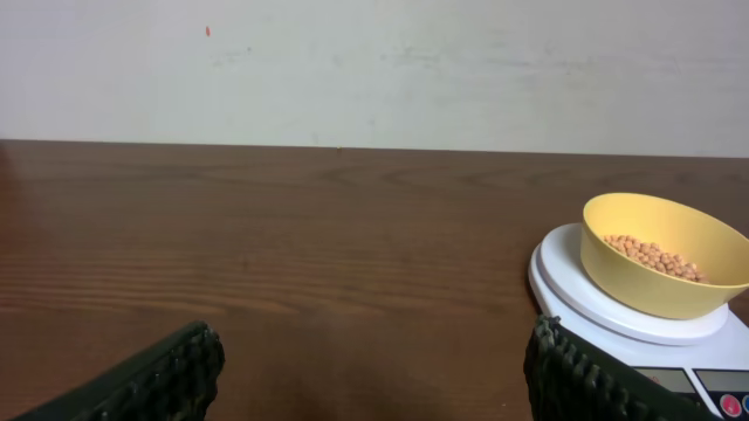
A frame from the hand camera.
Find: distance between gripper tips and the scale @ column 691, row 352. In millimeters, please. A rough figure will do. Spell it out. Answer: two hundred ninety-seven millimetres
Find: distance between gripper tips and the bowl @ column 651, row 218. In millimeters, please. A rough figure will do. Spell it out. Answer: three hundred fifty millimetres
